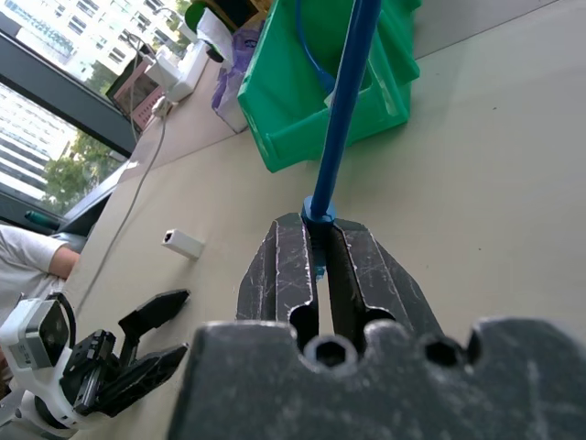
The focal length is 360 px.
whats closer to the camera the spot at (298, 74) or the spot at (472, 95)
spot at (472, 95)
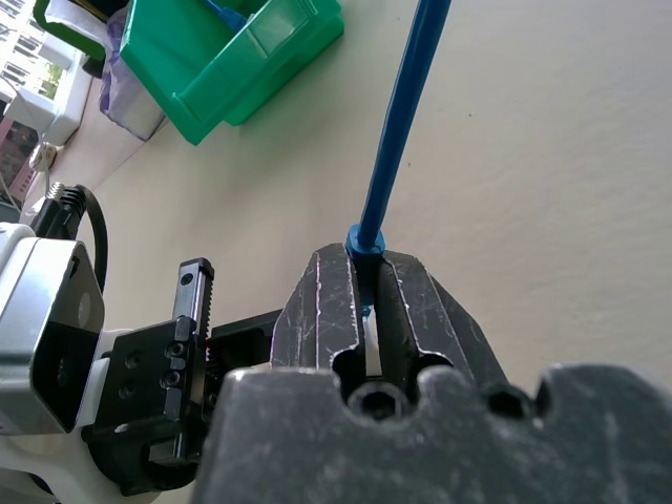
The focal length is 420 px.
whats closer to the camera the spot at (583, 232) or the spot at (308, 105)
spot at (583, 232)
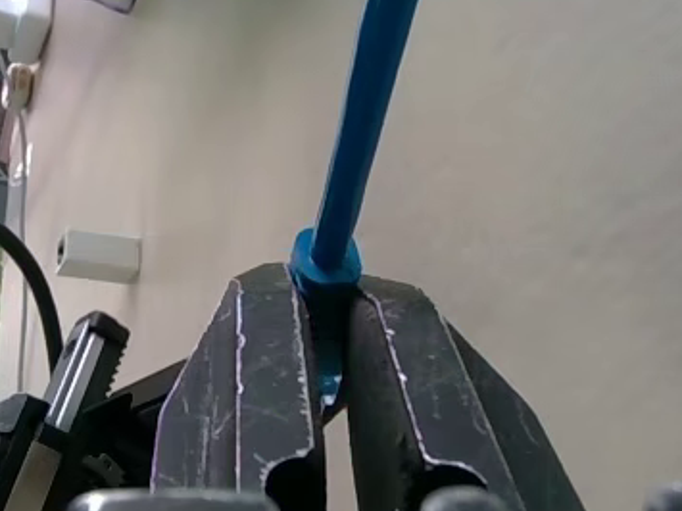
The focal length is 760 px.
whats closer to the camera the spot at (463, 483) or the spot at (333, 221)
spot at (463, 483)
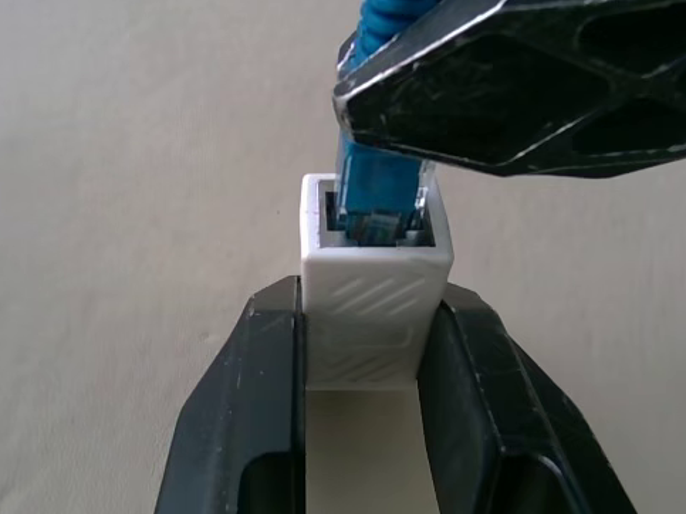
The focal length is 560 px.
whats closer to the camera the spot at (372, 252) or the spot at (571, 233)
spot at (372, 252)
